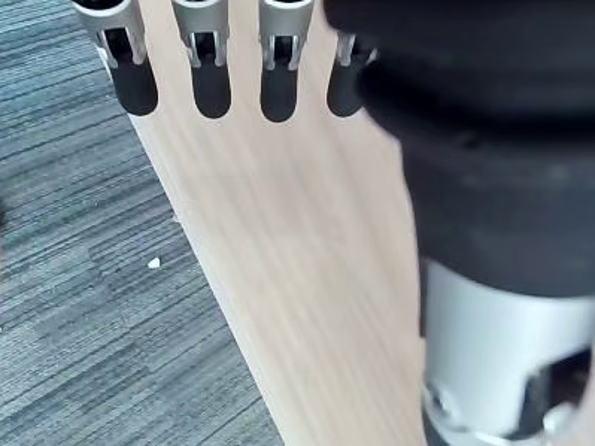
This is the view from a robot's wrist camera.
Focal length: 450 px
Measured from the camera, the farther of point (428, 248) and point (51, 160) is point (51, 160).
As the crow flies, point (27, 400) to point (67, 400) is 0.04 m.
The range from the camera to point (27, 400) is 0.52 m.
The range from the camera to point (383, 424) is 0.68 m.
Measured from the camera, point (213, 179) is 0.57 m away.
